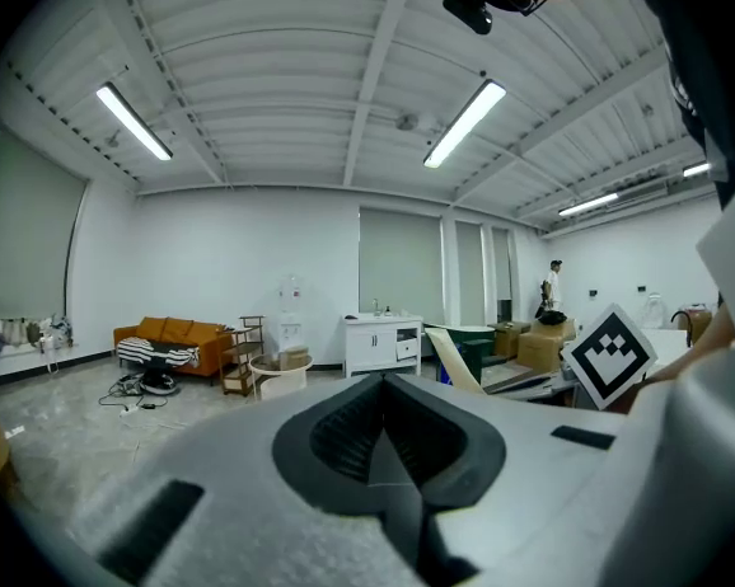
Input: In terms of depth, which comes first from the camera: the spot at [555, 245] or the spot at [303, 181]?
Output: spot at [303, 181]
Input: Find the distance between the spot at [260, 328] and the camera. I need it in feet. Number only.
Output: 8.2
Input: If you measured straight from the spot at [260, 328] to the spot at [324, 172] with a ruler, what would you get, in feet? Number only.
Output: 8.2
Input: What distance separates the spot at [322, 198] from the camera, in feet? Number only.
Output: 9.3
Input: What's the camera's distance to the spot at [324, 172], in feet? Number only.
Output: 8.6
